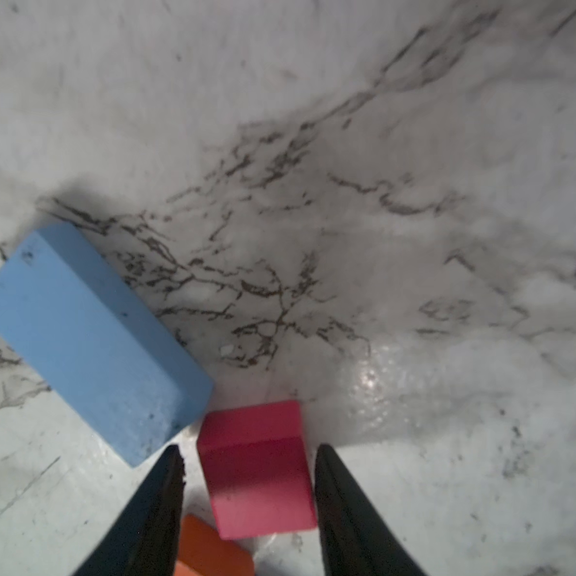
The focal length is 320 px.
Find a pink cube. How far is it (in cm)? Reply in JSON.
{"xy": [257, 478], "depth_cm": 8.8}
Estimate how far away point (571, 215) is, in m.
0.082
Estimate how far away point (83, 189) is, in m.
0.089
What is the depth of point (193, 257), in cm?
9.1
